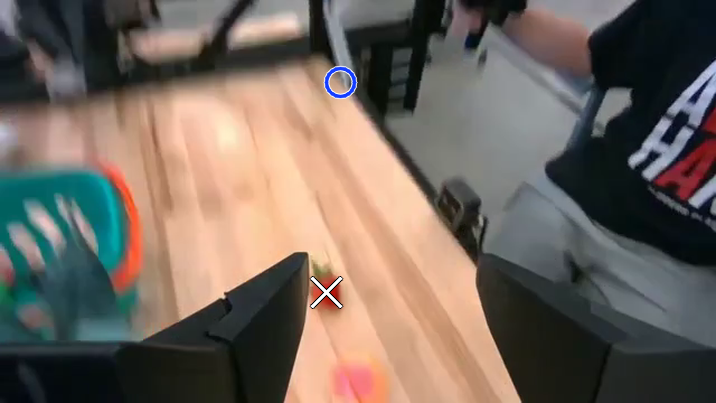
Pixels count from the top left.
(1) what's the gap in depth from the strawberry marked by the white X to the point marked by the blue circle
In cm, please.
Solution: 29.9 centimetres.
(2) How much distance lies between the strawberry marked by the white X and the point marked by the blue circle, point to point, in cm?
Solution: 43.9 centimetres.
